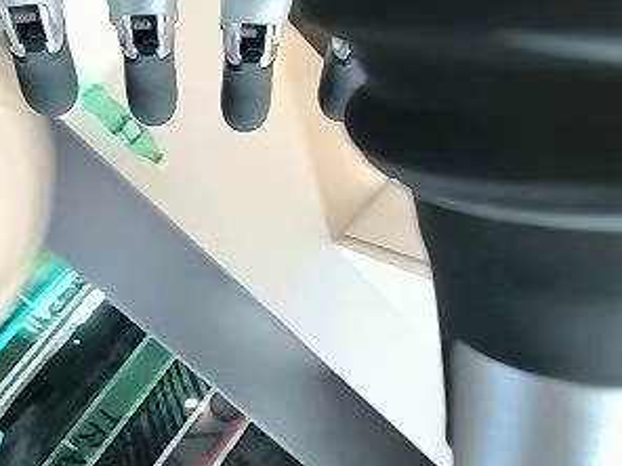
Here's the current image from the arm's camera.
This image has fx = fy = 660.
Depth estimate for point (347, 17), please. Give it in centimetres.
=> 6.8 centimetres.
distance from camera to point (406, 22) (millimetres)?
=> 65 millimetres.
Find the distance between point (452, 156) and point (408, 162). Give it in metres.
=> 0.005 metres.
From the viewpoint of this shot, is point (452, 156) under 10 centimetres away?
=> Yes.
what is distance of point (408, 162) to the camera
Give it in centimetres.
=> 7.5 centimetres.
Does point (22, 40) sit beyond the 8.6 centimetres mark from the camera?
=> Yes.
